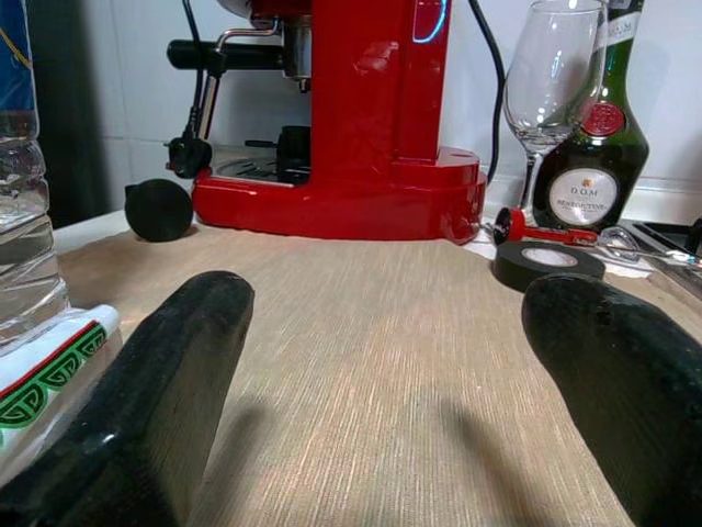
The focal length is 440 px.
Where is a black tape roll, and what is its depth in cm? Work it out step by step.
Position in the image: (522, 262)
Edge pixels: (493, 266), (604, 266)
Size in the image = 604 - 493 = 111 px
Physical size ≈ 6.9 cm
Depth = focal length · physical size / size in the image = 440 · 6.9 / 111 = 27.4 cm
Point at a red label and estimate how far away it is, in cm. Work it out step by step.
Position in the image: (606, 121)
Edge pixels: (597, 135), (614, 106)
Size in the image = √((614 - 597)² + (135 - 106)²) = 34 px
Physical size ≈ 3.0 cm
Depth = focal length · physical size / size in the image = 440 · 3.0 / 34 = 38.8 cm
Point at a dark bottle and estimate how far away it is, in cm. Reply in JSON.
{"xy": [586, 180], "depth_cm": 38.5}
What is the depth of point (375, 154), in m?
0.338
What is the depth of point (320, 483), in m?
0.133
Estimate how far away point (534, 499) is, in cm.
13.0
